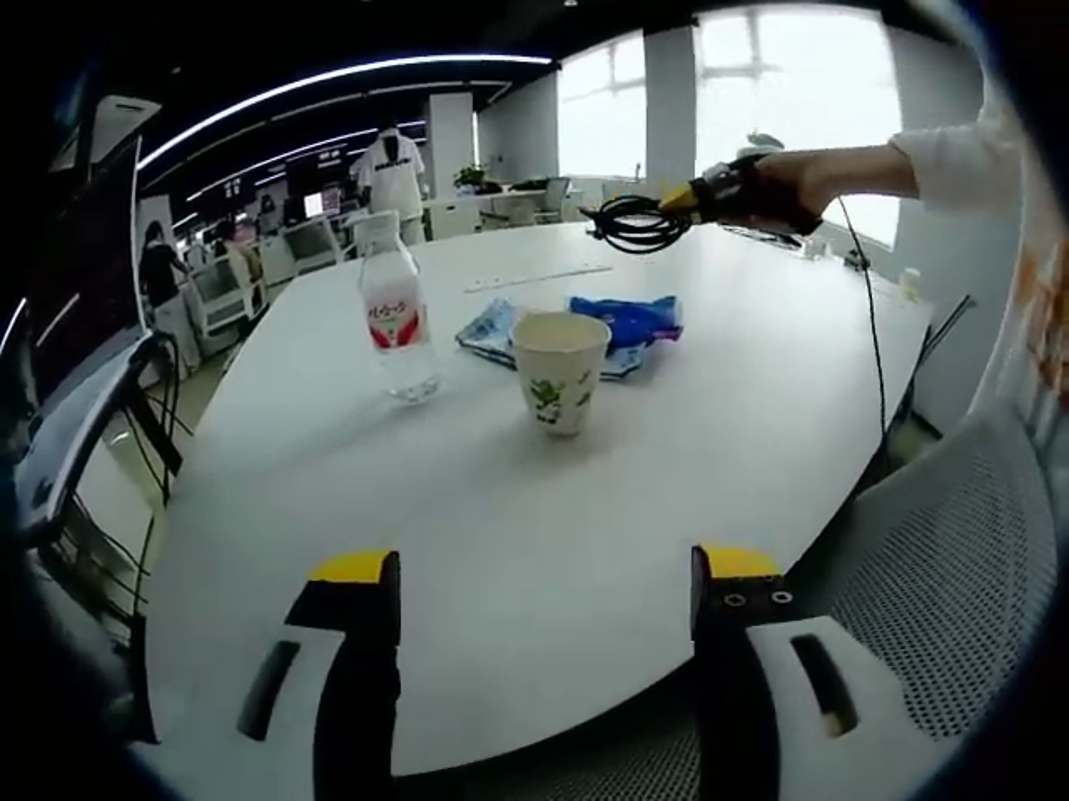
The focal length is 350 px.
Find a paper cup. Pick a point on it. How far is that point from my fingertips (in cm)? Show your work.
Where the fingertips would meet: at (538, 532), depth: about 12.4 cm
Paper cup: at (543, 332), depth: about 27.9 cm
Ahead = object depth - fingertip depth = 27.9 - 12.4 = 15.5 cm
Right of the fingertips: about 0.2 cm
Down from the fingertips: about -10.2 cm
Straight-line distance = sqrt(ahead^2 + right^2 + down^2) = sqrt(15.5^2 + 0.2^2 + (-10.2)^2) = 18.6 cm
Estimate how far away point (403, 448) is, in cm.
27.2
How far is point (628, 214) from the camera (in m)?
0.35
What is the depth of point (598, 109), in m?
3.10
